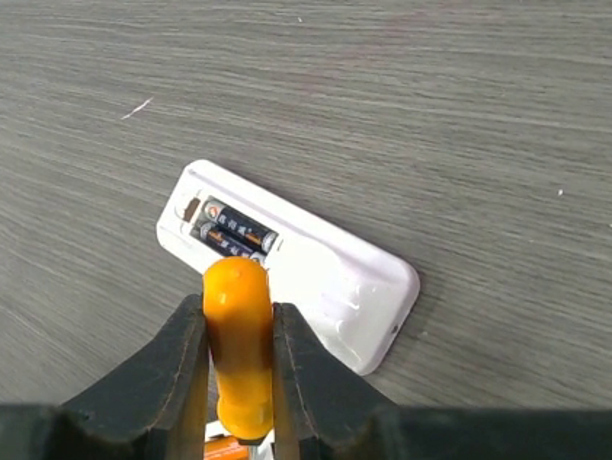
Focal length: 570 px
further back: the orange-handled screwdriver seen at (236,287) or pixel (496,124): pixel (496,124)
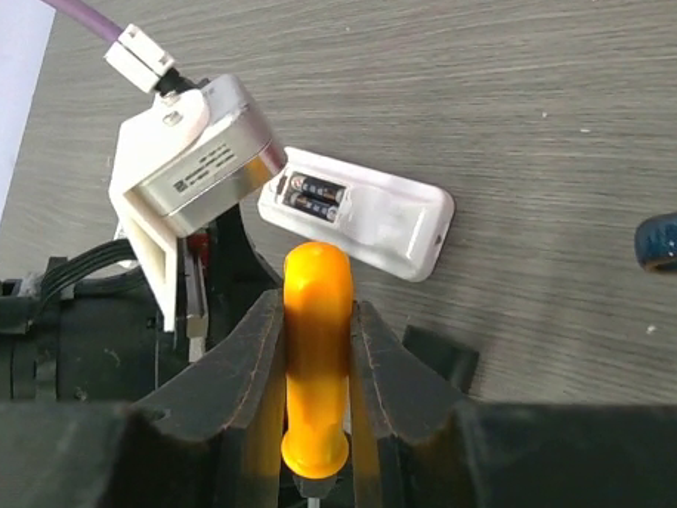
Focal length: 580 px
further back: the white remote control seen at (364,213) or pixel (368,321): the white remote control seen at (364,213)
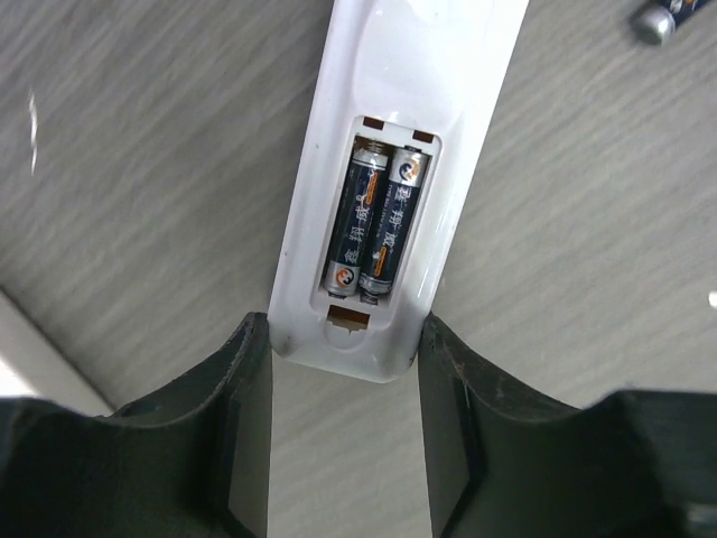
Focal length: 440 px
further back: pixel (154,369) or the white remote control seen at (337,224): pixel (154,369)
